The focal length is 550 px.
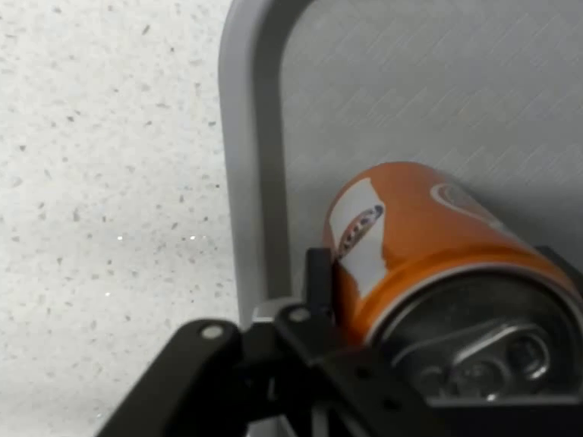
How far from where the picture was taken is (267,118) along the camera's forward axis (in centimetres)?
20.1

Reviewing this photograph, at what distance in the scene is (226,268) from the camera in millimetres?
226

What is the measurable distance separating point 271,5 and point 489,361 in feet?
0.420

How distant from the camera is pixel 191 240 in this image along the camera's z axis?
0.730ft

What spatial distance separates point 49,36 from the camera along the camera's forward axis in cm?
20.1

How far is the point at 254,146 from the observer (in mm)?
195

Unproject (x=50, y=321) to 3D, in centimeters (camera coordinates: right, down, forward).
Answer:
(-9.7, 4.2, 23.2)

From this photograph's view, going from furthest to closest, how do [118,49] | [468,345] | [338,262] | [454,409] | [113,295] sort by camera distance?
[113,295] → [118,49] → [338,262] → [468,345] → [454,409]

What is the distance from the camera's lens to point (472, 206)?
158 mm

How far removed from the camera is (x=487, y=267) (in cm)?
12.2

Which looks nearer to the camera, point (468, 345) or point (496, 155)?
point (468, 345)

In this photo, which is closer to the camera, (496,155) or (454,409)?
(454,409)

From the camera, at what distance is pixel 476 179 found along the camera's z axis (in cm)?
21.3

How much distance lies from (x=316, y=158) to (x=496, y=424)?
137 mm

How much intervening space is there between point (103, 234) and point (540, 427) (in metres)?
0.178

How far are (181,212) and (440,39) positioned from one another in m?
0.117

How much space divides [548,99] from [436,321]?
12.1 cm

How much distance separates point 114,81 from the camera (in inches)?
8.07

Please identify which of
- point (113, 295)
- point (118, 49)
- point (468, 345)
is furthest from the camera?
point (113, 295)

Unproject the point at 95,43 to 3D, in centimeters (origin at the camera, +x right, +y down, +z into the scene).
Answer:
(-6.9, -6.2, 20.1)

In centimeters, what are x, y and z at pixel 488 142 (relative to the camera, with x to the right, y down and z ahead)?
(7.6, -2.9, 20.8)

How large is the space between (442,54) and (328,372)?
14.4 cm

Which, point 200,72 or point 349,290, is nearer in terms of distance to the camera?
point 349,290
